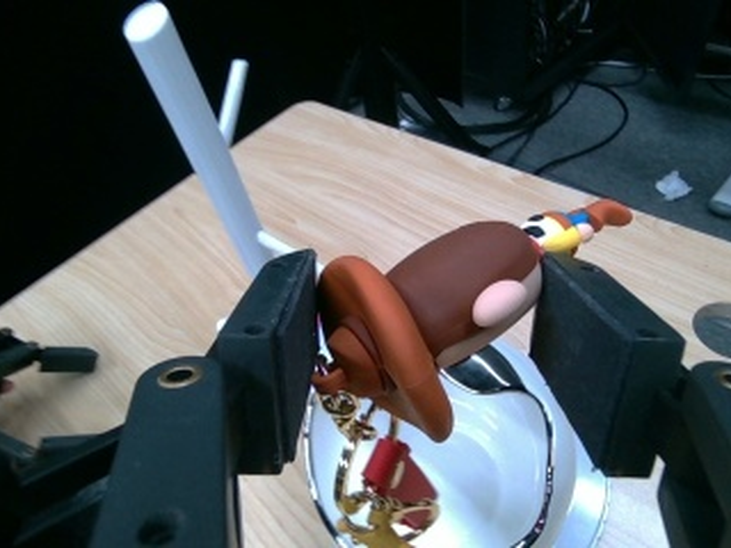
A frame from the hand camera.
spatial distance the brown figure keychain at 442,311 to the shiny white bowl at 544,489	15.2 centimeters
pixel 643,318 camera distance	7.5 centimeters
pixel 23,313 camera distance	49.4 centimeters
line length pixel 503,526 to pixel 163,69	27.6 centimeters
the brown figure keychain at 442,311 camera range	9.0 centimeters
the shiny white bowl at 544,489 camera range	20.2 centimeters
